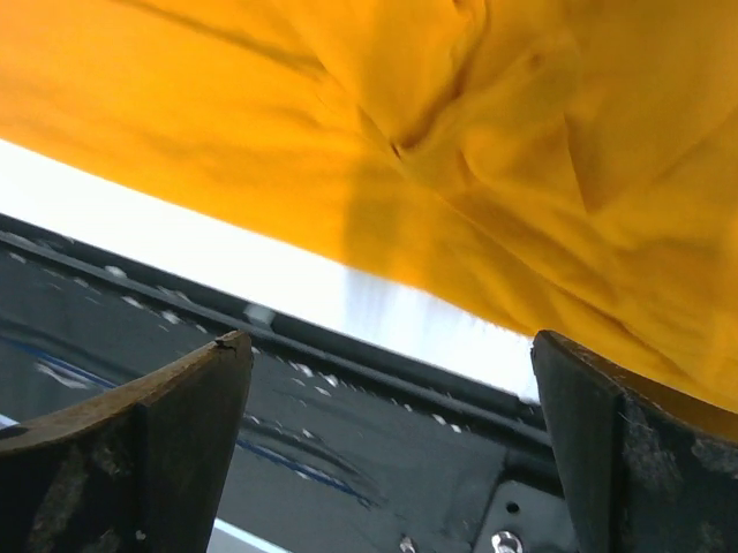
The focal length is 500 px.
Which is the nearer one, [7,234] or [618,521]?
[618,521]

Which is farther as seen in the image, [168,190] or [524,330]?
[168,190]

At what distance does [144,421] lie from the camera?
0.09m

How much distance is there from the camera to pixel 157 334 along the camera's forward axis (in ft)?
0.92

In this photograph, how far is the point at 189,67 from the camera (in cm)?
23.1

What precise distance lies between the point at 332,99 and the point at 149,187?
4.15 inches

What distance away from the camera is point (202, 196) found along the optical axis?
246 mm

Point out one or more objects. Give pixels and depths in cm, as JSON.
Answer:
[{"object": "rumpled cloth", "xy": [547, 150], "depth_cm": 19.2}]

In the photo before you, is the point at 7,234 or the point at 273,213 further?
the point at 7,234

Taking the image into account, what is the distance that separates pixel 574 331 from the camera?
0.20m

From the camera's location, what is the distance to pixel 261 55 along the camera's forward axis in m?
0.22

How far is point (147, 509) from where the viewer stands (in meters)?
0.09

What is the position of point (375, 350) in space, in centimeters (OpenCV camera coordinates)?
(0.3, 3.5, 24.1)

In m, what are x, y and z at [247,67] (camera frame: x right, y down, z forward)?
(-0.054, -0.092, 0.223)

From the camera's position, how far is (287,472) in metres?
0.27

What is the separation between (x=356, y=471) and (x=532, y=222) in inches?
6.07

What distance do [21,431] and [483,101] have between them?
0.584ft

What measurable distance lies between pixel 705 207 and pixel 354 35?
0.15 meters
